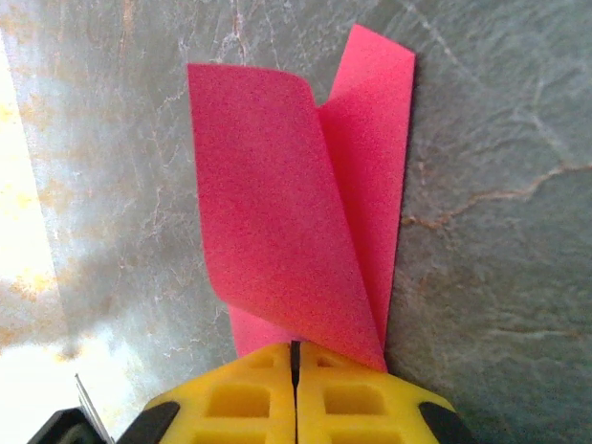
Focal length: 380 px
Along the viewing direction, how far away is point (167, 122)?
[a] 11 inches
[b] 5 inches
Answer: [b] 5 inches
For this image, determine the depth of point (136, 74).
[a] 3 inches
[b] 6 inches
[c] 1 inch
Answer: [b] 6 inches
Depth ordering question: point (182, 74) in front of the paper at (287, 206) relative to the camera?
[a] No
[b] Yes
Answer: [a] No
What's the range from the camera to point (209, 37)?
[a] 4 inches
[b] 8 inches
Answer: [a] 4 inches
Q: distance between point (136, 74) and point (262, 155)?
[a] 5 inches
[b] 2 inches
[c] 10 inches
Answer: [a] 5 inches
